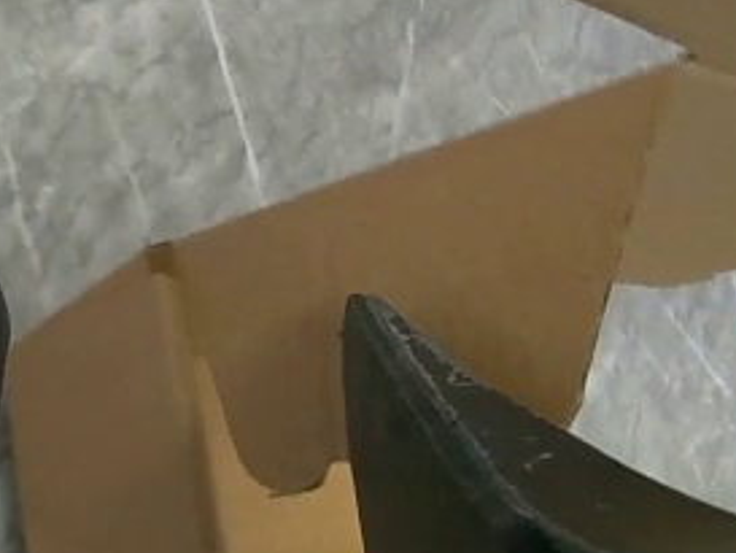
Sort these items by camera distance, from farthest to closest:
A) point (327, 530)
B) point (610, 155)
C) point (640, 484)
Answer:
point (327, 530) > point (610, 155) > point (640, 484)

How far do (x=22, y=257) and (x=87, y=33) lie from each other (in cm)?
6.8

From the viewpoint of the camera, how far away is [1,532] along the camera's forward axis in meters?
0.234

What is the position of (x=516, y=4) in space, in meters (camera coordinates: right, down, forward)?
(0.055, -0.103, 0.404)

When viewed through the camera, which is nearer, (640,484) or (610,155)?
(640,484)

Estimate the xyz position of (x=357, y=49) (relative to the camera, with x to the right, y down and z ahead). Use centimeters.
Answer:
(-0.4, -7.4, 34.4)

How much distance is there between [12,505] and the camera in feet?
0.779

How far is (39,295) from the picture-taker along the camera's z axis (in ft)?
0.829

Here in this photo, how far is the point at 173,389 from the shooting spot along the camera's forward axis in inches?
7.16

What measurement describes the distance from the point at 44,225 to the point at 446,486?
0.192 m

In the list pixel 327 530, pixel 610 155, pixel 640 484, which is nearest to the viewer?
pixel 640 484

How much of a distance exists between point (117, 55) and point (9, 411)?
0.104 m

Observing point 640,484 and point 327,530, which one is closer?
point 640,484

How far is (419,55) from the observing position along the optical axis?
36.2 centimetres

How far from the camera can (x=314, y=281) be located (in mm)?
167

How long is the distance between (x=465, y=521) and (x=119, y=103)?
0.221 metres

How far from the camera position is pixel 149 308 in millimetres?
187

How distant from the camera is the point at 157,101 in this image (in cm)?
28.9

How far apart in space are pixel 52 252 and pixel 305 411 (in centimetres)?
11.4

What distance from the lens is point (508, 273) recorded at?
14.5 cm

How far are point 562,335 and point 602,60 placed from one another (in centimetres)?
31.1

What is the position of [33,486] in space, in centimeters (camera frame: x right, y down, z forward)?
(-6.9, 4.4, 21.5)

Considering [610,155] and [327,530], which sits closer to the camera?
[610,155]
